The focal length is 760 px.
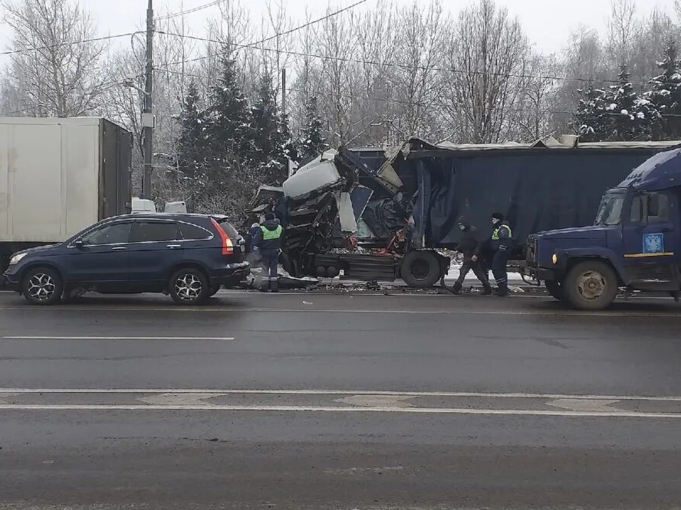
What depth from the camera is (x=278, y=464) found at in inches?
208

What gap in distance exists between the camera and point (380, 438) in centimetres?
589

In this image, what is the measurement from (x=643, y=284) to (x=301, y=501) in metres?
10.4

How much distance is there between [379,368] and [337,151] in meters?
10.5

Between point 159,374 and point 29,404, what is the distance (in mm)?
1520

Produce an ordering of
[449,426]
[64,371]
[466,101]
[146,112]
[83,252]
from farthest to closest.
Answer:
1. [466,101]
2. [146,112]
3. [83,252]
4. [64,371]
5. [449,426]

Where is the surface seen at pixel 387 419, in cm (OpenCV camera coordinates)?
(40, 139, 643)

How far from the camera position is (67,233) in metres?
16.5

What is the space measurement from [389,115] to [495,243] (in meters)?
29.0

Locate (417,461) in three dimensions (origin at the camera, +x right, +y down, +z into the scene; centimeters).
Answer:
(54, 145, 536)

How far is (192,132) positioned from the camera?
129 ft

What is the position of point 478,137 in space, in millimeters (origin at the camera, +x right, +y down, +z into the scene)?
(7235, -6153, 39512)

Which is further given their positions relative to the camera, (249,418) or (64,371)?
(64,371)

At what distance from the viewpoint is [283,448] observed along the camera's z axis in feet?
18.5

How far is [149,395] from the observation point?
23.7 ft

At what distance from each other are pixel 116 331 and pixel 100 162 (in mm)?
6709

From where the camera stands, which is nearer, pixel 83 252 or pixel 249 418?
pixel 249 418

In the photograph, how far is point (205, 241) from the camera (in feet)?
45.6

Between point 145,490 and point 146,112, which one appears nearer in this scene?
point 145,490

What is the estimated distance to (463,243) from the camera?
647 inches

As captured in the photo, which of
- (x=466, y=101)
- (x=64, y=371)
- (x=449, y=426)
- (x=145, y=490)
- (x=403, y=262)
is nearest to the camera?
(x=145, y=490)

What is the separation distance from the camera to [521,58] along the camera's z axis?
139 ft

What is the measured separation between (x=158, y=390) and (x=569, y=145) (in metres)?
12.6
